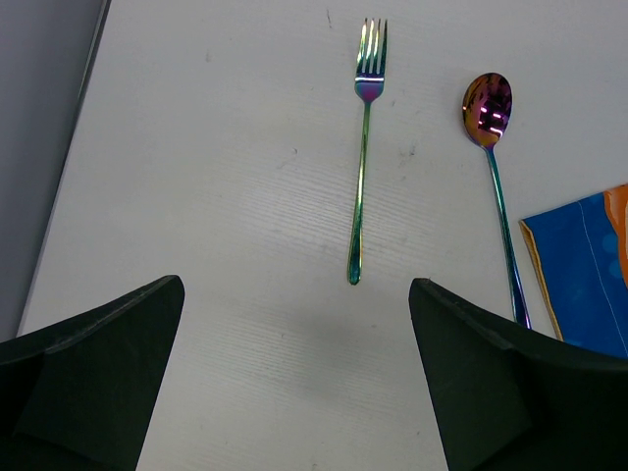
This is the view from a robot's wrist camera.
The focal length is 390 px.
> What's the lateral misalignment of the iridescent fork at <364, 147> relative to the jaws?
1.9 inches to the right, more or less.
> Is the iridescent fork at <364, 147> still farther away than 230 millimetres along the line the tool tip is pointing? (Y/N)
N
